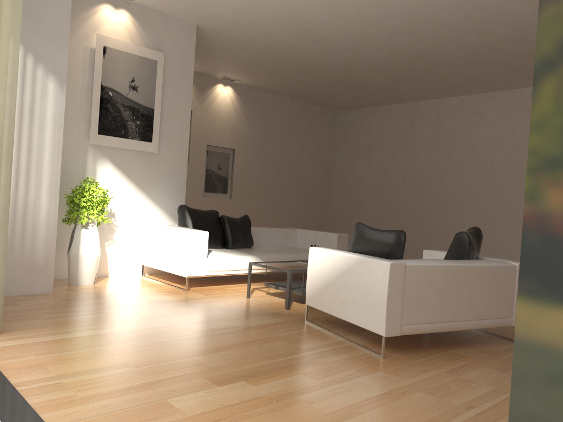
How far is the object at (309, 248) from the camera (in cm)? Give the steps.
Endpoints: (314, 244), (307, 263)
Real size ≈ 23.9 cm
Size in the image = √((314 - 307)² + (263 - 244)²) = 20 px
Focal length ≈ 490 px
Depth = focal length × real size / size in the image = 490 × 23.9 / 20 = 585.5 cm
